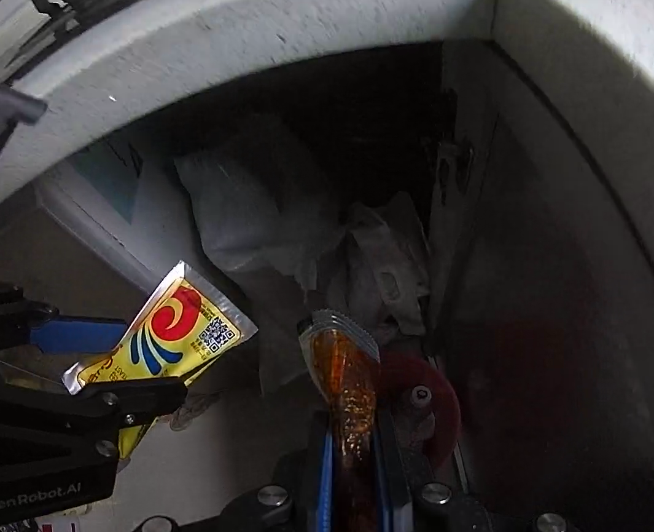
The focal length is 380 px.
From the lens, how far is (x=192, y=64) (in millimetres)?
167

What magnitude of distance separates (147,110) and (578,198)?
223 mm

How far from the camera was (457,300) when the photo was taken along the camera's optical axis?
45.5 centimetres

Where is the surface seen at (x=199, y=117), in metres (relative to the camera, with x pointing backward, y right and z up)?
(-0.458, -0.172, 0.204)

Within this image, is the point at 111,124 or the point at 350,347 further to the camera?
the point at 111,124

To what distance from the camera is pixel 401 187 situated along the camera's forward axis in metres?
0.593

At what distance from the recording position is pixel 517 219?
220 mm

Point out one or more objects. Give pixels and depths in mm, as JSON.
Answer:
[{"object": "amber sauce sachet", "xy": [351, 398], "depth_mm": 109}]

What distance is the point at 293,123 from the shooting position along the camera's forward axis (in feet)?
1.601

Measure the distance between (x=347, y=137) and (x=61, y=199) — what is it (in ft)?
1.244

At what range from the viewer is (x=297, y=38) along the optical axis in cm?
16.5

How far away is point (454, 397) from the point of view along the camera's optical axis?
1.768 feet

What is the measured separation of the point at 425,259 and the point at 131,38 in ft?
1.632

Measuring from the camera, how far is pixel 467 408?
0.538 m

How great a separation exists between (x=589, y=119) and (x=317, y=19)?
0.429ft

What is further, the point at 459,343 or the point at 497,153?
the point at 459,343

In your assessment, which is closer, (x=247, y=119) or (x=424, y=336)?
(x=247, y=119)

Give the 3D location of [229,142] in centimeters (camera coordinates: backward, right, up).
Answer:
(-46.2, -12.8, 16.5)
